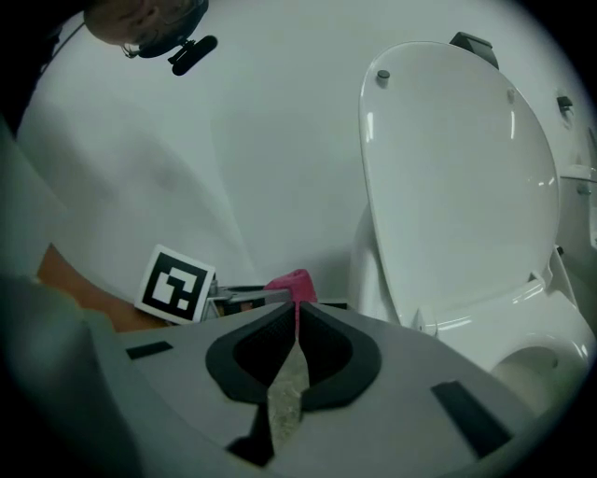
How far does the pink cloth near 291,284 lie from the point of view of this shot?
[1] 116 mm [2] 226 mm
[2] 226 mm
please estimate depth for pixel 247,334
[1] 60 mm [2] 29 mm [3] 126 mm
[1] 60 mm
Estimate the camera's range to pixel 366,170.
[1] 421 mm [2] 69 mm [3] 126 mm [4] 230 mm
[3] 126 mm
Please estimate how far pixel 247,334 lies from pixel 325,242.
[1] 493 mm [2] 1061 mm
[1] 493 mm
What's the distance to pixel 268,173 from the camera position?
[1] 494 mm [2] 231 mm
[1] 494 mm
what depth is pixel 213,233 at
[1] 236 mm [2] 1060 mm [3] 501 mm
[3] 501 mm
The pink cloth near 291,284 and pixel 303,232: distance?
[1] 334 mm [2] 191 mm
[1] 334 mm
